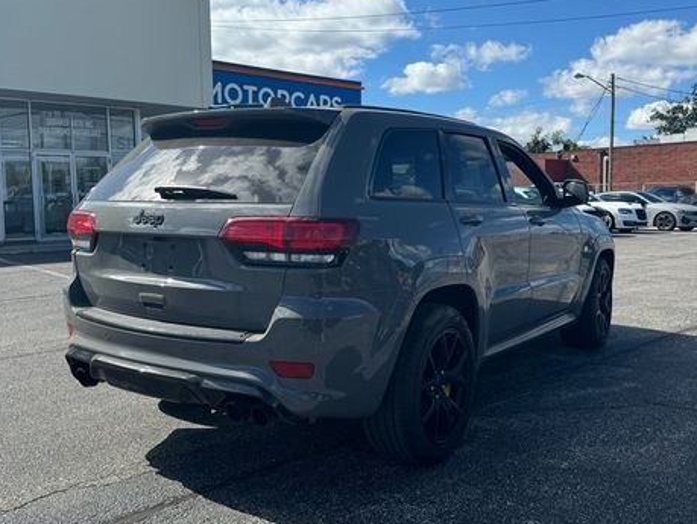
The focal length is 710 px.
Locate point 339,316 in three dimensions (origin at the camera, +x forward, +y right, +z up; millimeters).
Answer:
(3224, -41, -246)

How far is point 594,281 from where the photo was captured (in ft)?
21.0

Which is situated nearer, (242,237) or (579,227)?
(242,237)

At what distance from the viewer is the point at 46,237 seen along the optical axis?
2048 cm

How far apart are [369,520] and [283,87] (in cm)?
2194

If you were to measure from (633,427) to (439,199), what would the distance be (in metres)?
1.93

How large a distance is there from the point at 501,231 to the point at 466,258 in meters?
0.62

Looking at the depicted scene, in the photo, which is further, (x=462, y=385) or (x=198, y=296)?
(x=462, y=385)

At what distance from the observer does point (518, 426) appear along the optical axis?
4.51m

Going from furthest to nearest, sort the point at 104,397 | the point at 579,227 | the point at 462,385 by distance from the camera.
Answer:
1. the point at 579,227
2. the point at 104,397
3. the point at 462,385

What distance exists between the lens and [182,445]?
417 centimetres

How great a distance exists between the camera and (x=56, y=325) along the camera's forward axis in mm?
7823

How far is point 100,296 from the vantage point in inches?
153

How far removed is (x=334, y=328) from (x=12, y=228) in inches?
759

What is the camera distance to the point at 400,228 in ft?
11.7

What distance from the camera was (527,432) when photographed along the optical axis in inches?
173

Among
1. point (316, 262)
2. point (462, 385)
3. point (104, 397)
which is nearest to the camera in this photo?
point (316, 262)

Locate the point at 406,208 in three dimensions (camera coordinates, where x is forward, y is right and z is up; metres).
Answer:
(3.70, 0.30, 0.28)

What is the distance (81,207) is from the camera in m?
4.13

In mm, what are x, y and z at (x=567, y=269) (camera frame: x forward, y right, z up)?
(5736, 1745, -60)

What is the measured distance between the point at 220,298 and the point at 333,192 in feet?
2.38

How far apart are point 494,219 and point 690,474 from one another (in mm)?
1791

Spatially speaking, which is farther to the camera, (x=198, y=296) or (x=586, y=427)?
(x=586, y=427)
